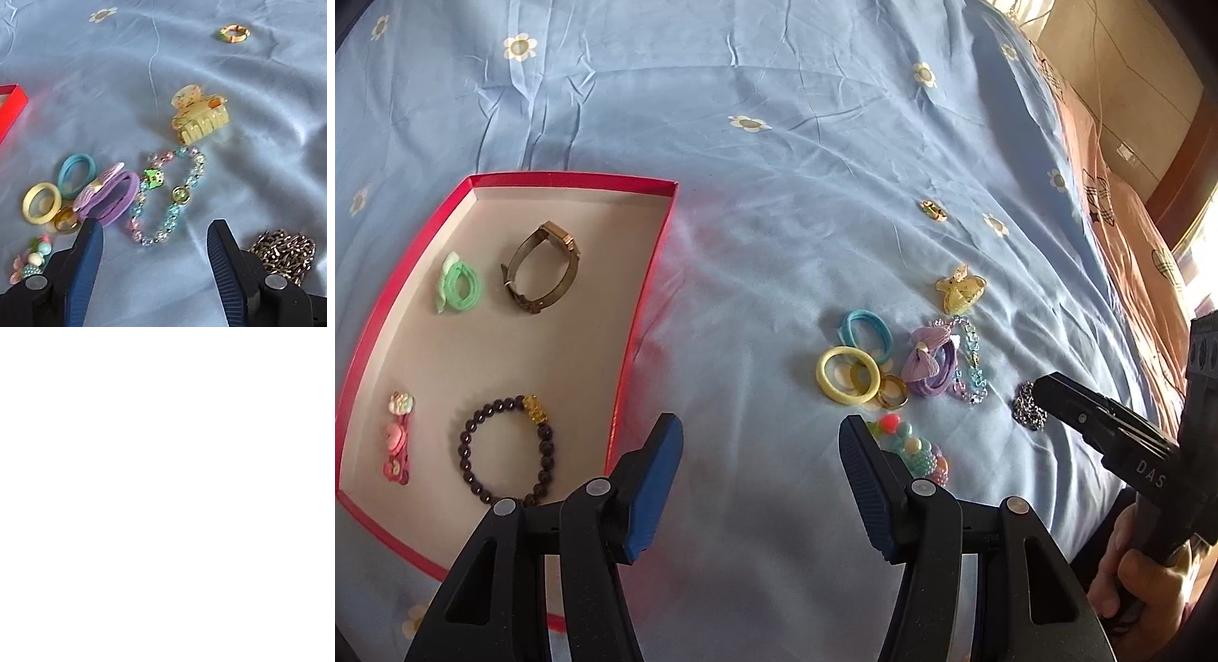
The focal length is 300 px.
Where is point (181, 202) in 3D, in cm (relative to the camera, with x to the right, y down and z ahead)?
(1.1, 2.4, 18.6)

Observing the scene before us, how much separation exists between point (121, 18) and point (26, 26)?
0.23 meters

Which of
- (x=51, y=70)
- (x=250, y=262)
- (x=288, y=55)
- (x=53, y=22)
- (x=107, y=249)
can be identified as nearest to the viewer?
(x=250, y=262)

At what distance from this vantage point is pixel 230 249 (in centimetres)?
9.6

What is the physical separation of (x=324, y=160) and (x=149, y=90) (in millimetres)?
157

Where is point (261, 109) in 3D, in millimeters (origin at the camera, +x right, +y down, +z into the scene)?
(70, -38, 202)

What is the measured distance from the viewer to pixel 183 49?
274mm

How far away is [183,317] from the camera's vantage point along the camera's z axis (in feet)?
0.46

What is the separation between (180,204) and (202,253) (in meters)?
0.04

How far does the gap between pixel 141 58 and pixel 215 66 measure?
7.6 centimetres

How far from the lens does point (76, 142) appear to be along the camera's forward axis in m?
0.25

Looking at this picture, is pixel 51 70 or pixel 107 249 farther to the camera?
pixel 51 70

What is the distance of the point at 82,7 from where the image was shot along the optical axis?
0.43m

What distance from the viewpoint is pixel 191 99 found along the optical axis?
20.5 cm

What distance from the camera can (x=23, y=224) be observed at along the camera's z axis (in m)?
0.22

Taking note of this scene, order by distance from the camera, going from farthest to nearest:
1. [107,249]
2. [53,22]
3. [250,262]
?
[53,22] → [107,249] → [250,262]

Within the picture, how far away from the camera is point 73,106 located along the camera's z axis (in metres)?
0.29

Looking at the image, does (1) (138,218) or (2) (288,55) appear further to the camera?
(2) (288,55)

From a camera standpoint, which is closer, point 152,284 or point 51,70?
point 152,284

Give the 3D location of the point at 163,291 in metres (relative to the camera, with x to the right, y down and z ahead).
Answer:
(0.000, 0.070, 0.152)

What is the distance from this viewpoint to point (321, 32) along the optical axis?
235 mm

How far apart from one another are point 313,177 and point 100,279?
142 millimetres

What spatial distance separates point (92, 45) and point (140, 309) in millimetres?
310
